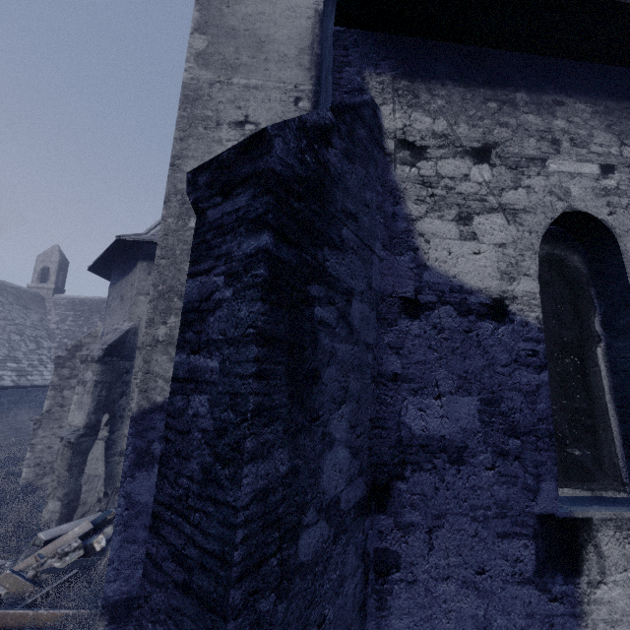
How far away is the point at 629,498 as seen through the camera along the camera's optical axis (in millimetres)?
2818

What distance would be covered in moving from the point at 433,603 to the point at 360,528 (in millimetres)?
806

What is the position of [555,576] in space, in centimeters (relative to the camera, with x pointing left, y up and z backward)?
(-180, -195, -235)

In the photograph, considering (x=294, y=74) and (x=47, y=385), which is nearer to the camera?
(x=294, y=74)

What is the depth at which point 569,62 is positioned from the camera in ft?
11.0

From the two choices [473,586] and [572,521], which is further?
[572,521]

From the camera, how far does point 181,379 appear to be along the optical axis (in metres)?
1.66

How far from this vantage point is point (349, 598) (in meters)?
1.94

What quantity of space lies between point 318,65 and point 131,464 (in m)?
7.50

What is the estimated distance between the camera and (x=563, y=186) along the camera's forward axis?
3045 millimetres

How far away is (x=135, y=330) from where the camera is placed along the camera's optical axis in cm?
860

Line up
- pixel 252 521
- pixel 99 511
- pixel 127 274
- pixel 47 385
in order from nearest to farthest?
pixel 252 521
pixel 99 511
pixel 127 274
pixel 47 385

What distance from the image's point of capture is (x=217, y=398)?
1.46 metres

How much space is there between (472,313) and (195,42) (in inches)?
274

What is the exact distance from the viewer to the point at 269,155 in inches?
61.7

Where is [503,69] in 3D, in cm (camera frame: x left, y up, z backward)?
(-195, 254, -326)

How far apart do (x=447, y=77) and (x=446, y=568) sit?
434 centimetres

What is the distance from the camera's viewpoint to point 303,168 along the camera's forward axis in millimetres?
1807

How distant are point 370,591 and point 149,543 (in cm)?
160

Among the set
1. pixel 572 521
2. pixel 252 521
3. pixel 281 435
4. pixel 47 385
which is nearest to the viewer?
pixel 252 521

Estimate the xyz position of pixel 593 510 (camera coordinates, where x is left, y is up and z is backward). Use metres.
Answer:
(-2.21, -1.55, -2.50)

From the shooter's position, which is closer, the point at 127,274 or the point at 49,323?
the point at 127,274

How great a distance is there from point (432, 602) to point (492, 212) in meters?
3.17
